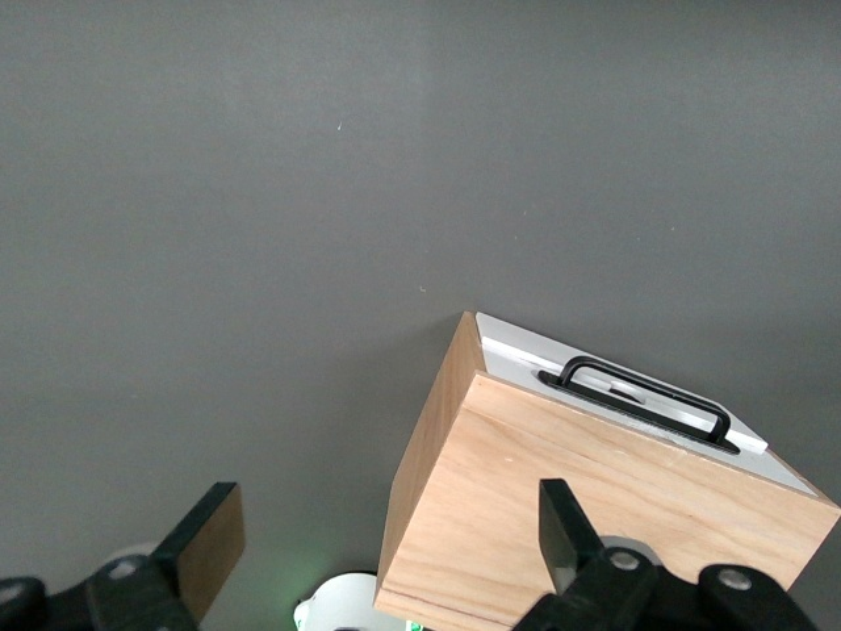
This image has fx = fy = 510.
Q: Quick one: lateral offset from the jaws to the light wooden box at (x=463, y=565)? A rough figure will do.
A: 4 cm to the right
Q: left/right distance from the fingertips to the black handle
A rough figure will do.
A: 14 cm to the right
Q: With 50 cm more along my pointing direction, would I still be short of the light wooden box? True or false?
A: false
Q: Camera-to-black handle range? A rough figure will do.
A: 47 cm
